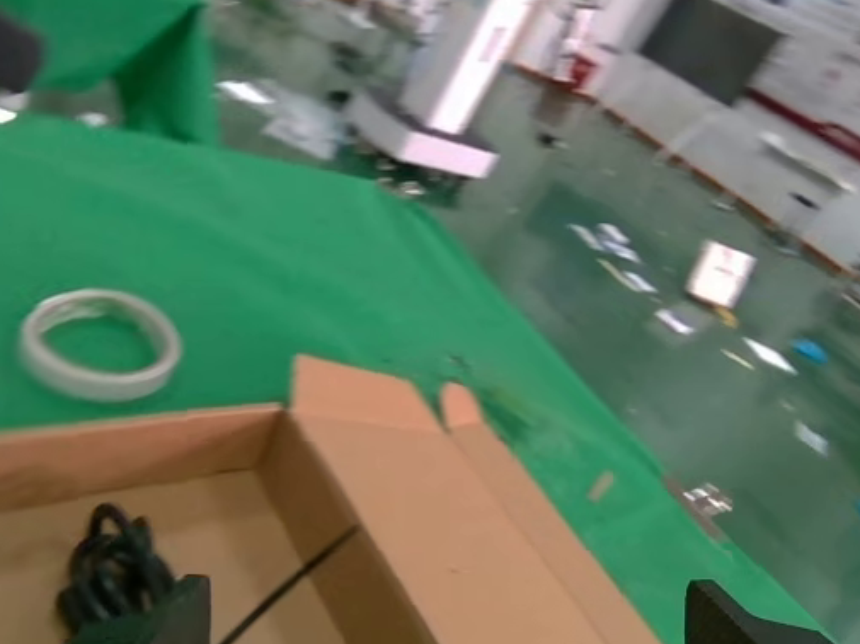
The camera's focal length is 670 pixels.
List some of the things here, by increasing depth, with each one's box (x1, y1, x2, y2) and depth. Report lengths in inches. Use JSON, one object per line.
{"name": "black coiled cable", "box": [58, 504, 175, 634], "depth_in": 12.0}
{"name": "white tape roll", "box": [19, 290, 182, 402], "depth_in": 14.9}
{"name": "white paper sheet", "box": [795, 423, 829, 457], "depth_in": 112.3}
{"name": "white paper sheet", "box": [216, 80, 274, 106], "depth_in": 120.3}
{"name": "white paper sheet", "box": [744, 337, 797, 375], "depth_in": 135.9}
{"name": "white box", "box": [686, 240, 756, 308], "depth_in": 139.7}

